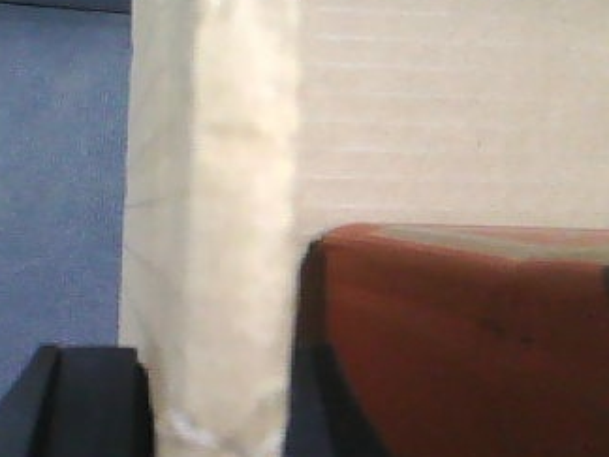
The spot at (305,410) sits 9.7 centimeters from the camera.
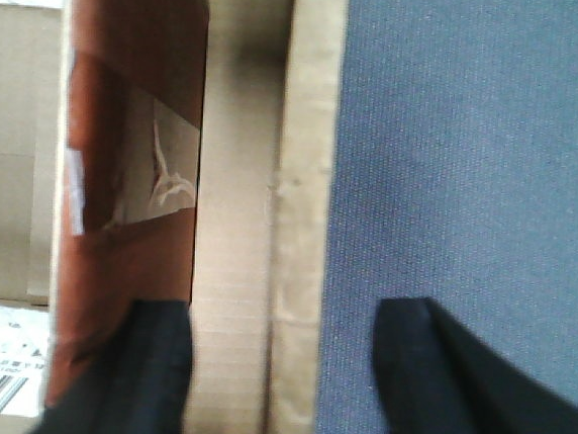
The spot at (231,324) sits 25.3 centimeters from the camera.
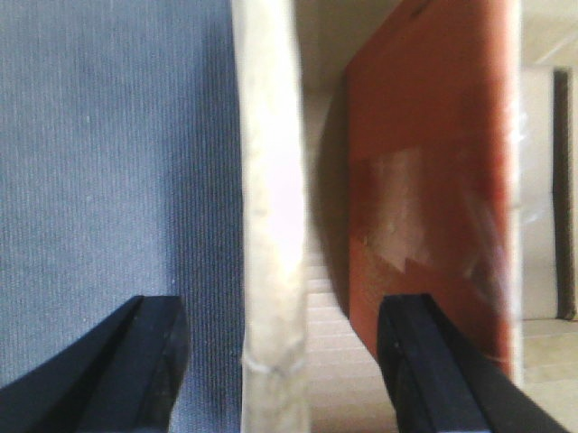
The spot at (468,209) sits 11.7 centimeters from the camera.
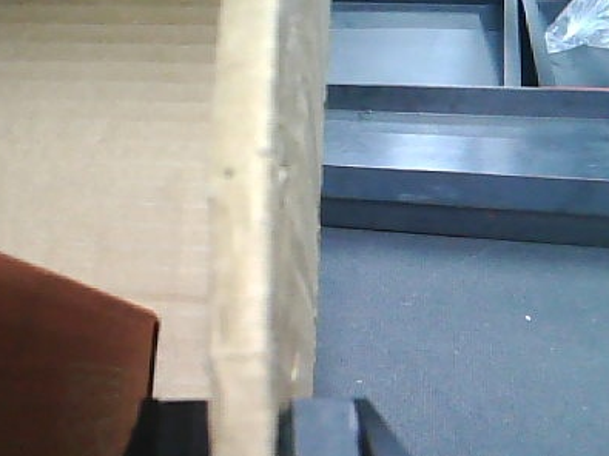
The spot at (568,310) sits 69.3 centimeters from the camera.
